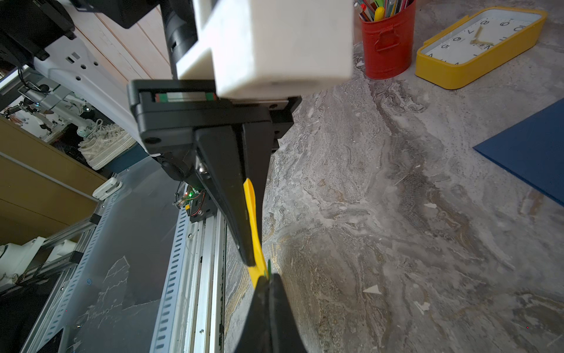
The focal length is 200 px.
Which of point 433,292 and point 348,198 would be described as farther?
point 348,198

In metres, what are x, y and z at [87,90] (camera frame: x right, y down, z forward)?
(-0.267, -0.113, 0.287)

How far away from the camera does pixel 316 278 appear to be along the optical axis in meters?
0.282

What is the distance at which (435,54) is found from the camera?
14.02 inches

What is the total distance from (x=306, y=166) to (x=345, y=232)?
148 millimetres

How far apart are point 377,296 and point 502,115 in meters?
0.307

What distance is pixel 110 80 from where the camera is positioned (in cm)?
30.7

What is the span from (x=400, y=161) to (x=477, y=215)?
0.366 feet

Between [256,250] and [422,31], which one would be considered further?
[422,31]

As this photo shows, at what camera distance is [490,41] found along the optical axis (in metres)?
0.318

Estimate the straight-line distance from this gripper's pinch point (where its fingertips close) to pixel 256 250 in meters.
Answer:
0.023

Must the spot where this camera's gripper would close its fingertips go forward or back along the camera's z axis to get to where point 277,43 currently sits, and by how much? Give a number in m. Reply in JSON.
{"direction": "back", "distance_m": 0.051}

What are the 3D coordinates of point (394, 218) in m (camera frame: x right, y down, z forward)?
(0.175, 0.058, 0.278)

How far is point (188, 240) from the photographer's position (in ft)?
1.427

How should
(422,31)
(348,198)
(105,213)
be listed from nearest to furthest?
(348,198)
(422,31)
(105,213)

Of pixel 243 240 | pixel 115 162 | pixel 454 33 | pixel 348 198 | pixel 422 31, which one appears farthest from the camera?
pixel 115 162

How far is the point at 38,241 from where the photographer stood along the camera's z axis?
0.718 metres

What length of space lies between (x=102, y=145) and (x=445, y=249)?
98.5cm

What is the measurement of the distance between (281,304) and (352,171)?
31.3 centimetres

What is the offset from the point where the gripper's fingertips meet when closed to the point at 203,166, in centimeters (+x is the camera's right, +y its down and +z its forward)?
(-4.3, -5.5, 2.8)

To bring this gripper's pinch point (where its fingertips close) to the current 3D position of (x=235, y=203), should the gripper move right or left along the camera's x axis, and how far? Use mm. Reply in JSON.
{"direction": "left", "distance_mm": 21}

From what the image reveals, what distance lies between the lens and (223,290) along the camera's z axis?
341 millimetres

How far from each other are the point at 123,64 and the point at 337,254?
0.749 metres

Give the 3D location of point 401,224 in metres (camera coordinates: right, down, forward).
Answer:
(0.180, 0.065, 0.270)

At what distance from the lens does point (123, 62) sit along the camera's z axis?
0.591 m

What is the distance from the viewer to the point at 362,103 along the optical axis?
0.424 metres

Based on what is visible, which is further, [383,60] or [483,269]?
[383,60]
